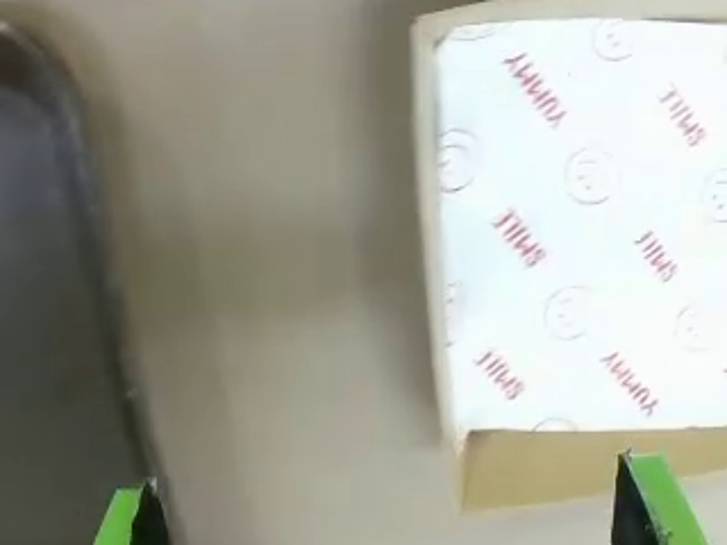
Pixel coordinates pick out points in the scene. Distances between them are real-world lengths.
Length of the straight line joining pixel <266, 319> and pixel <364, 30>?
The estimated distance from pixel <364, 30> to pixel <266, 319> is 8.9 centimeters.

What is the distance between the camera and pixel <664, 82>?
Pixel <664, 82> appears at a camera distance of 22.3 centimeters.

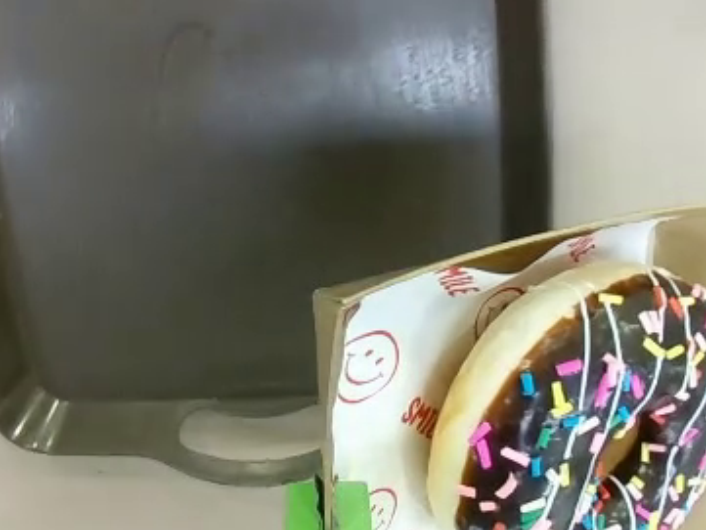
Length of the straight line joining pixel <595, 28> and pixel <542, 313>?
The estimated distance from pixel <542, 313> to pixel <595, 28> is 21.3 centimeters.

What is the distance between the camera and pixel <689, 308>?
Pixel <689, 308> appears at a camera distance of 16.0 centimeters.

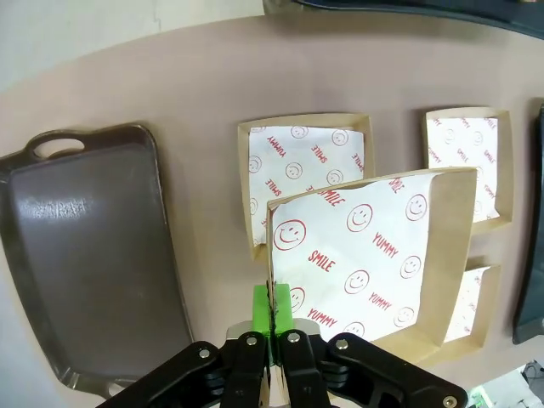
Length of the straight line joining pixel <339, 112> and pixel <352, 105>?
The estimated distance from pixel <352, 105> to pixel <339, 112> is 1.6 centimeters.

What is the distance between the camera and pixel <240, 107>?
Pixel <240, 107> appears at a camera distance of 30.9 centimeters.

